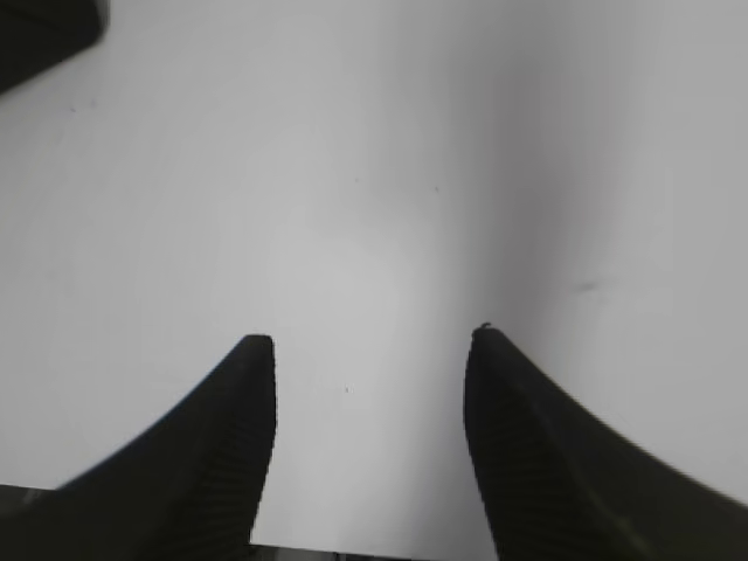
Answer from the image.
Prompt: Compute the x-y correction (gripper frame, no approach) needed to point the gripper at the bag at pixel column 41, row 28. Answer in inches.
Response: 5.3 inches to the left, then 2.4 inches up

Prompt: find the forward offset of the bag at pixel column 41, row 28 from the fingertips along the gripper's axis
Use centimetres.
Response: 16.6 centimetres

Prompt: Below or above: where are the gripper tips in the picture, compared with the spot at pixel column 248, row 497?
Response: above

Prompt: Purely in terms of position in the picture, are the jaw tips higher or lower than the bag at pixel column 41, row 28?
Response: lower

